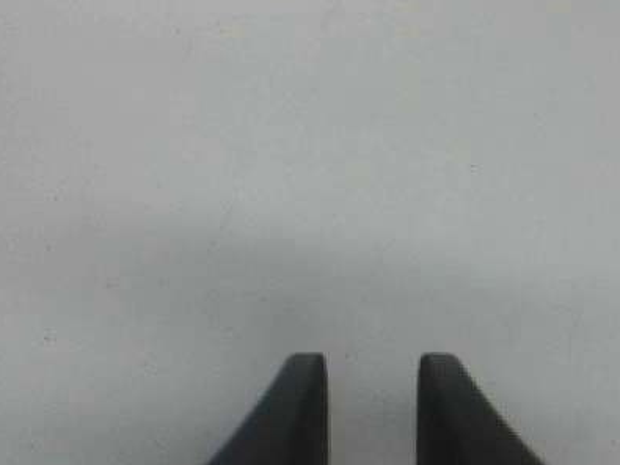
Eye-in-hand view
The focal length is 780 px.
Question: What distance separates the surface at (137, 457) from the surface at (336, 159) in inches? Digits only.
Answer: 4.7

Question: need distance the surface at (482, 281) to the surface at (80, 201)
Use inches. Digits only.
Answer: 5.4

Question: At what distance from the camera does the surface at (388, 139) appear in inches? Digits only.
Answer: 10.1

